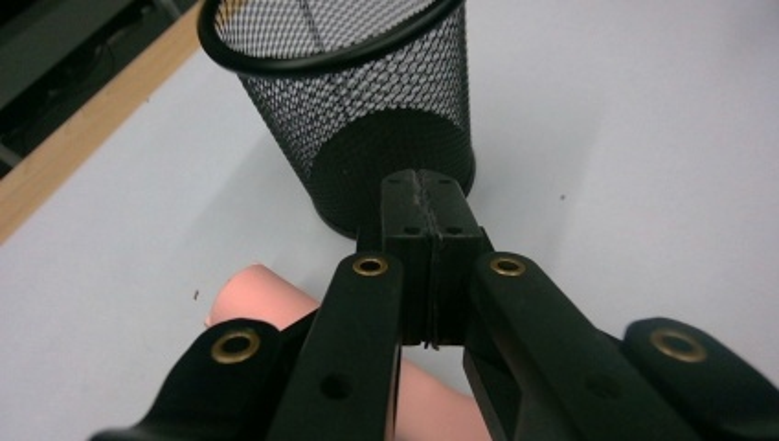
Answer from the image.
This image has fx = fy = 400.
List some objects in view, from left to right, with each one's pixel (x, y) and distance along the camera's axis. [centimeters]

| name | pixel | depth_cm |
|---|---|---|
| black mesh cup | [355, 94] | 12.5 |
| pink cylinder | [427, 408] | 12.3 |

